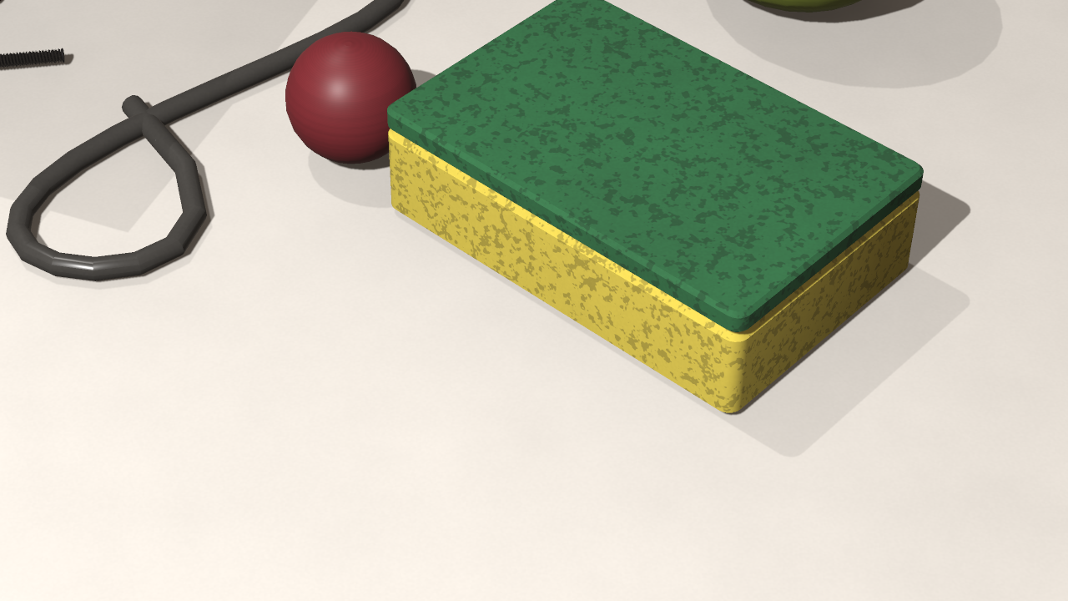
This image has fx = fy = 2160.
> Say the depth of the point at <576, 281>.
0.494 m
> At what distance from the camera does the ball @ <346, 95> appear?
0.524 m
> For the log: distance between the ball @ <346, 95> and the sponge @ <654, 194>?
0.084 m
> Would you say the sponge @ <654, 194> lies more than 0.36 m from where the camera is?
Yes
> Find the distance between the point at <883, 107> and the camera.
0.567 m
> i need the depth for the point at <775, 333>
0.477 m
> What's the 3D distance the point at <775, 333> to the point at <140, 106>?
0.182 m
